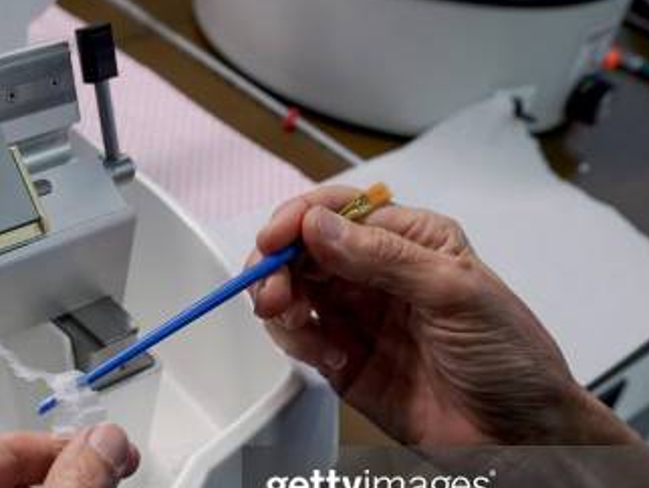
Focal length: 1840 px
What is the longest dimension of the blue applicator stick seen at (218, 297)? The object referred to as the blue applicator stick seen at (218, 297) is roughly 14.8 cm long.
